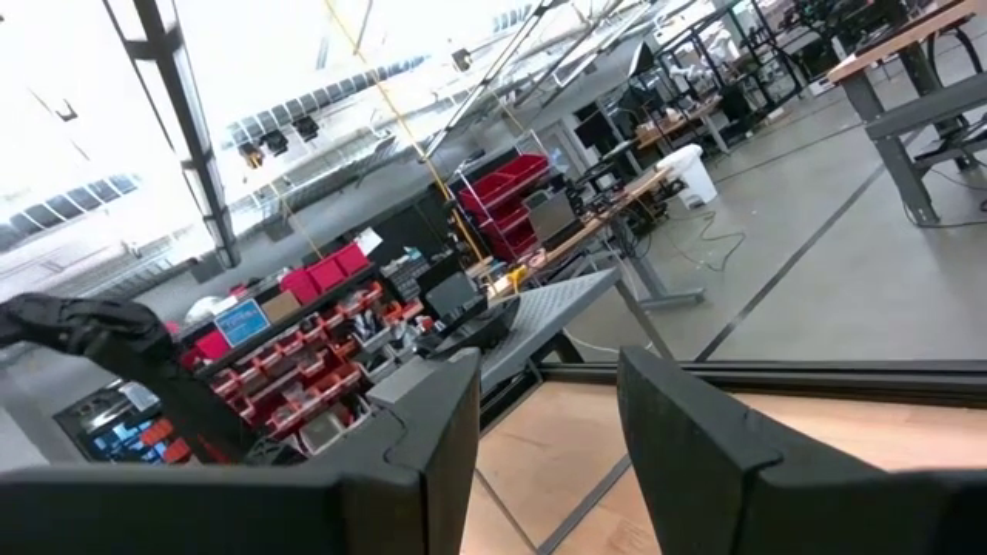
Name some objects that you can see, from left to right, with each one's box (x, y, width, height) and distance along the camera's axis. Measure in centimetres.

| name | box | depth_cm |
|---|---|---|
| blue sign | [214, 299, 56, 48] | 214.7 |
| cardboard box | [262, 291, 39, 33] | 221.0 |
| red storage bin | [279, 268, 40, 36] | 225.1 |
| red storage bin | [308, 256, 37, 37] | 229.6 |
| red storage bin | [332, 244, 37, 32] | 234.7 |
| red storage bin | [460, 154, 89, 63] | 471.7 |
| red plastic crate | [480, 200, 49, 34] | 469.1 |
| wooden workbench | [489, 166, 214, 144] | 303.1 |
| red plastic crate | [497, 154, 52, 29] | 476.2 |
| black laptop | [524, 191, 59, 60] | 293.8 |
| black computer monitor | [575, 111, 40, 42] | 480.0 |
| wooden workbench | [637, 97, 91, 56] | 486.7 |

